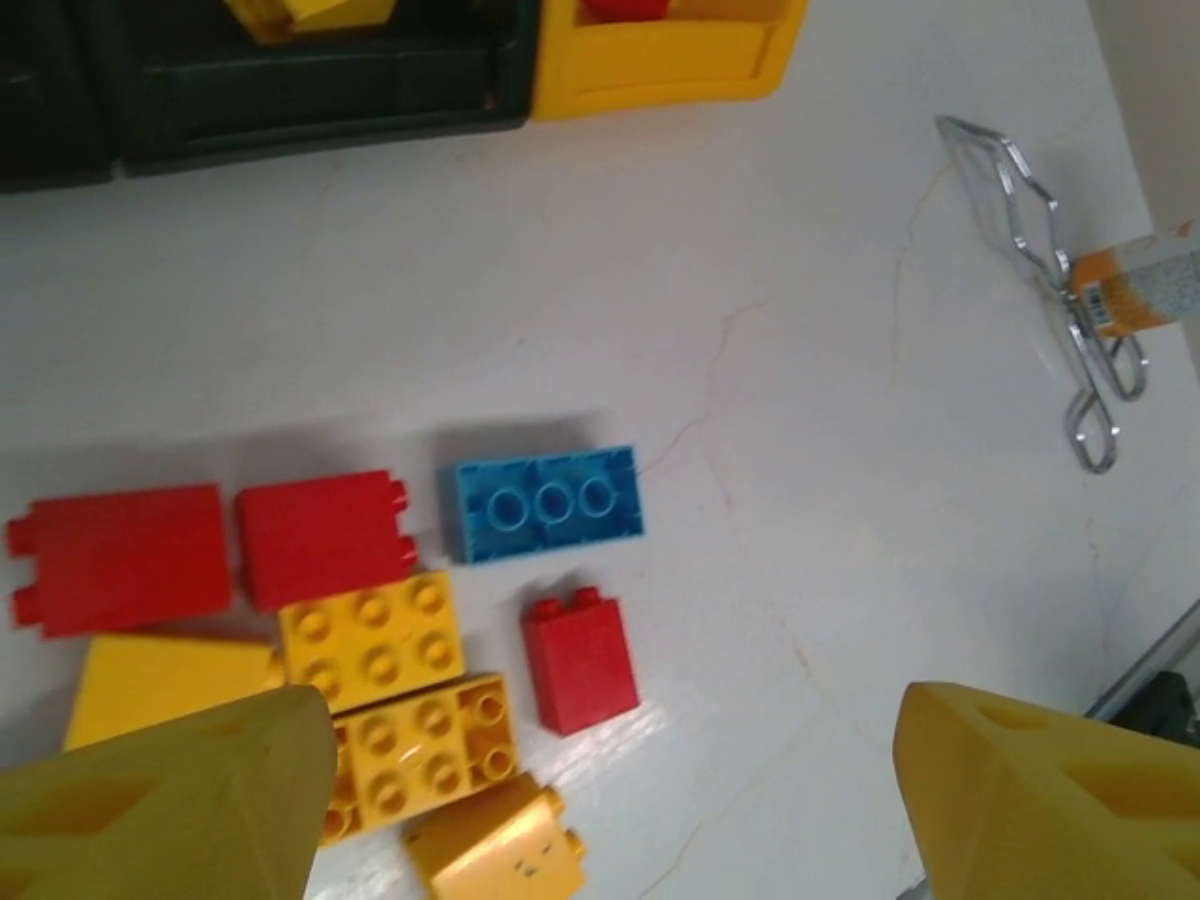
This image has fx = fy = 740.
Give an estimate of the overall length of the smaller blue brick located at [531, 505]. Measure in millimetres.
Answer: Probably 61 mm.
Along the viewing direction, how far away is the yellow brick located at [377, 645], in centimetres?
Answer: It's 20.7 cm away.
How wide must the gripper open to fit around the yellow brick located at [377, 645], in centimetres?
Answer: Around 3.1 cm across.
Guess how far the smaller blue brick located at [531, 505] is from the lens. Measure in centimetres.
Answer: Roughly 23.4 cm from the viewpoint.
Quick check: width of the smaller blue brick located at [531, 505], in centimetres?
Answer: That'd be about 3.1 cm.
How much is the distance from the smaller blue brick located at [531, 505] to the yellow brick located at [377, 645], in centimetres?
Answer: I'd say 6.2 cm.
